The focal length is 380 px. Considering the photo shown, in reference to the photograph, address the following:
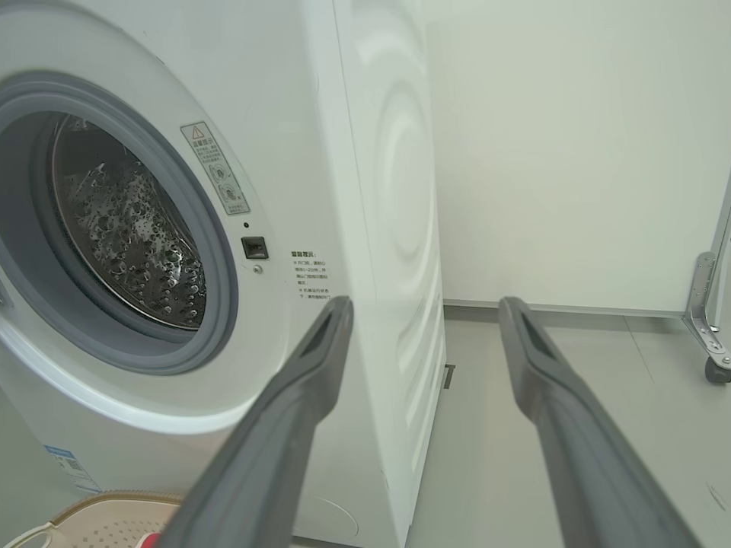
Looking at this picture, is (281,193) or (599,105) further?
(599,105)

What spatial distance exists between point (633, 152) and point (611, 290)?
312mm

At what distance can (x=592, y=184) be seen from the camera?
756 mm

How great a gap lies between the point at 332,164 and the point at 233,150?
0.280 feet

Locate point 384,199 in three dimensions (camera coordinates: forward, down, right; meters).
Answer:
(0.403, -0.079, 0.019)

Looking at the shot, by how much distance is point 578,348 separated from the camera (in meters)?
0.851

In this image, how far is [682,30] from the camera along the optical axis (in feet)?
1.995

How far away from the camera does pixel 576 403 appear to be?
0.225ft

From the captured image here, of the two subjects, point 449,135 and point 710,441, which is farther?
point 449,135

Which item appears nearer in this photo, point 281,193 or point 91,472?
point 281,193

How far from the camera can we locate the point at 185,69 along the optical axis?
29.1cm

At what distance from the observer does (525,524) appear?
1.644 ft

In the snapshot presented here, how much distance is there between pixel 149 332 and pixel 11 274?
163 mm

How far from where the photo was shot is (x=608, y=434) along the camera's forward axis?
0.203 feet

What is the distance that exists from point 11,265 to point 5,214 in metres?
0.061

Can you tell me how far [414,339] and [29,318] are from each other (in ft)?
1.655

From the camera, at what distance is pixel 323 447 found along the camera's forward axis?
41.5cm

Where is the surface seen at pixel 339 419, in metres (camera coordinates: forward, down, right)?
(0.388, 0.154, -0.029)

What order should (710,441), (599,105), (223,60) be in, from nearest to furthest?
(223,60) < (710,441) < (599,105)

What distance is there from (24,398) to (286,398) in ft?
2.293

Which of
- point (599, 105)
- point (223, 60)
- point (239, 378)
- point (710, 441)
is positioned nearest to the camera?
point (223, 60)

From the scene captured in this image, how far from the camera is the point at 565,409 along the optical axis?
0.068 metres

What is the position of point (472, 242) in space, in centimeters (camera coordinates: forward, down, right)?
(89.7, -7.8, 25.8)
